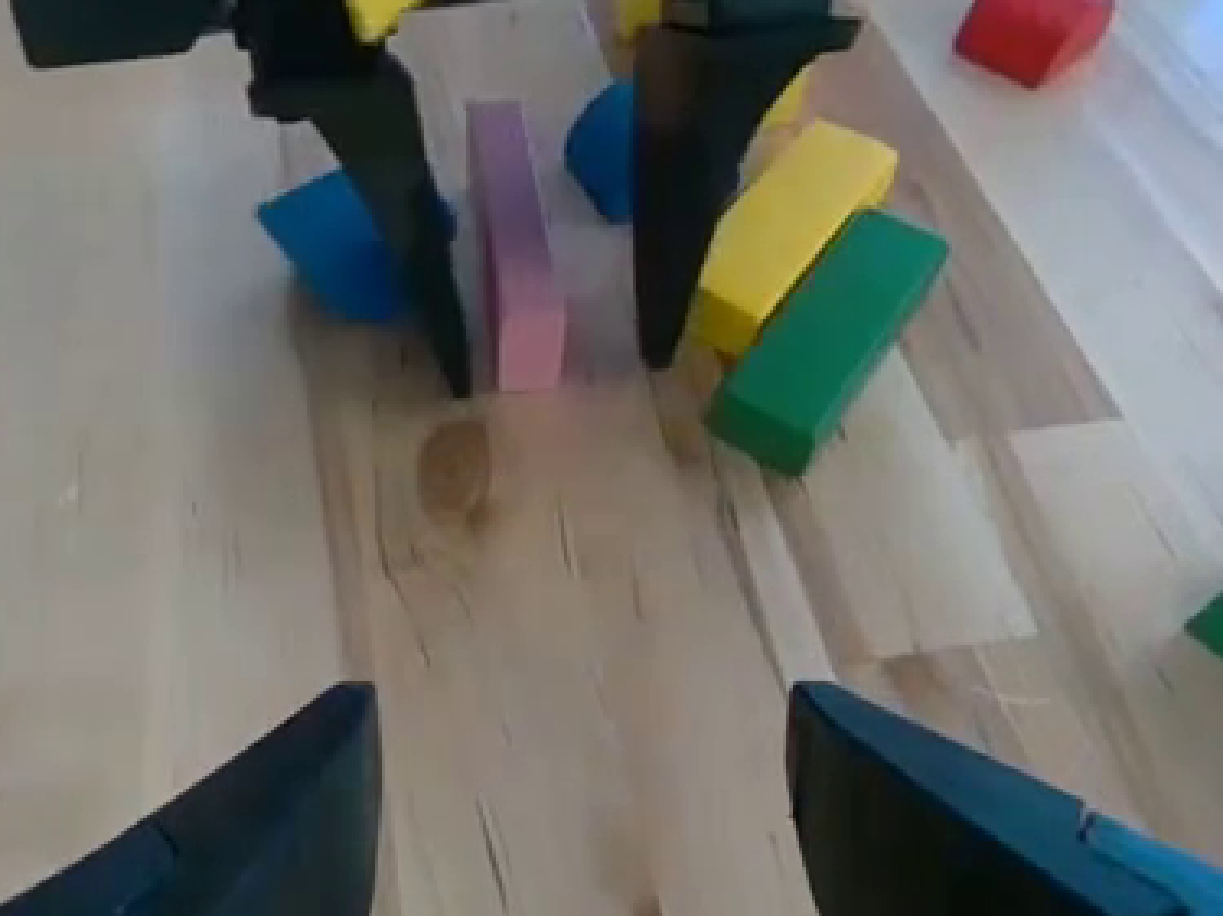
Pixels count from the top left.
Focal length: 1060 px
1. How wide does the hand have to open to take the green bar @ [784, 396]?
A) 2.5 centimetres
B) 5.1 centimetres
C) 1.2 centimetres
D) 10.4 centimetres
A) 2.5 centimetres
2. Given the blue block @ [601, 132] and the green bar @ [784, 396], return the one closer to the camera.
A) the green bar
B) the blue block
A) the green bar
